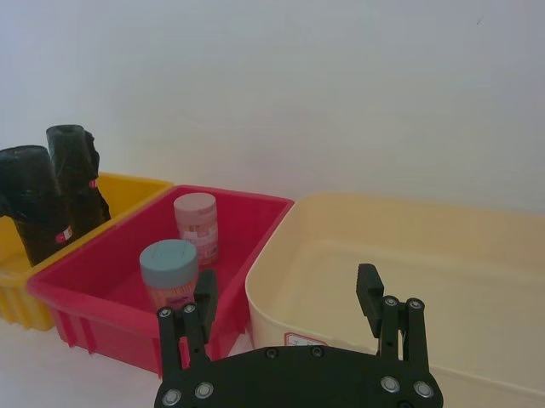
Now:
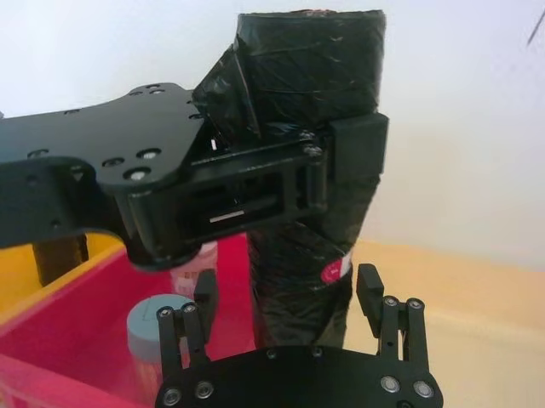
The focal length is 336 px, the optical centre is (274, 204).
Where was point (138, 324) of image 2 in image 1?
[148, 260]
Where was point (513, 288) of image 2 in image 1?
[484, 230]
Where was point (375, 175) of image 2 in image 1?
moved
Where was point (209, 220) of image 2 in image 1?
moved
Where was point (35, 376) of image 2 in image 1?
[76, 296]
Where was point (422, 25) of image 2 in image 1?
out of view
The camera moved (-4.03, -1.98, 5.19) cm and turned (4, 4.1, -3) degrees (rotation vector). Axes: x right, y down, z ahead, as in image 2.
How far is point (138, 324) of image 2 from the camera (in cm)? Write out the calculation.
Match in image 1: (148, 260)
Lens distortion: small
With the camera's turn undone = (148, 260) rotated by (-4, -4.1, 3) degrees = (114, 279)
Disparity in y = 279 - 324 = -45 px
Pixels from centre = 279 - 204 = 75 px
Depth = (focal length × move down - pixels from centre × move ahead) / disparity = (336 × (-1.98) - 75 × 5.19) / (-45) = (-665.28 - 389.25) / (-45) = -1054.53 / (-45) = 23.4 cm
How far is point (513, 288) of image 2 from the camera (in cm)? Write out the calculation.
Match in image 1: (484, 230)
Lens distortion: small
With the camera's turn undone = (484, 230) rotated by (-4, -4.1, 3) degrees = (451, 262)
Disparity in x = 451 - 513 = -62 px
Pixels from centre = 451 - 274 = 177 px
Depth = (focal length × move right - pixels from centre × move ahead) / disparity = (336 × (-4.03) - 177 × 5.19) / (-62) = (-1354.08 - 918.63) / (-62) = -2272.71 / (-62) = 36.7 cm
